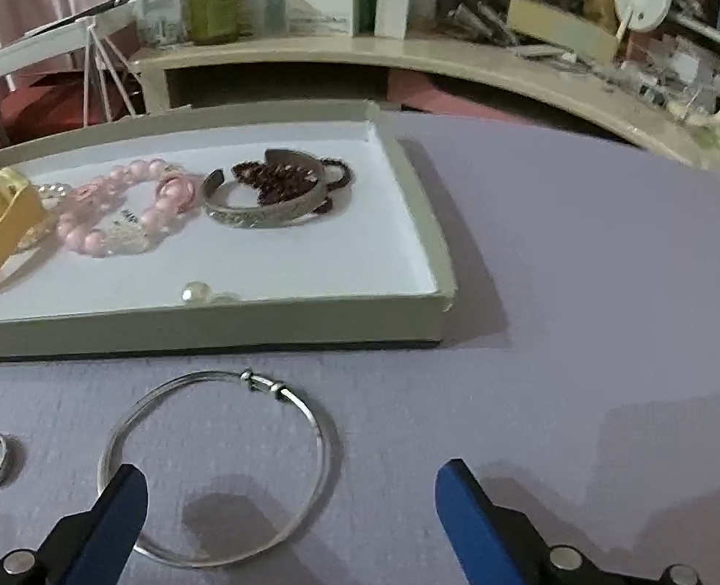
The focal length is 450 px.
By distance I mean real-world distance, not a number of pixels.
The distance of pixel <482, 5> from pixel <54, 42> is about 75 cm.
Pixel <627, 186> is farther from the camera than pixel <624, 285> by 9 cm.
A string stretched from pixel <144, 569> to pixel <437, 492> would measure 9 cm.
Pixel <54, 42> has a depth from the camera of 45 cm.
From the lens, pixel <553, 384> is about 16 cm away.
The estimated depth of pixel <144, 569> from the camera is 10 cm.
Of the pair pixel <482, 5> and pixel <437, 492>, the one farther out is pixel <482, 5>.
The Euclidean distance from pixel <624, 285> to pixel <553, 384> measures 9 cm.
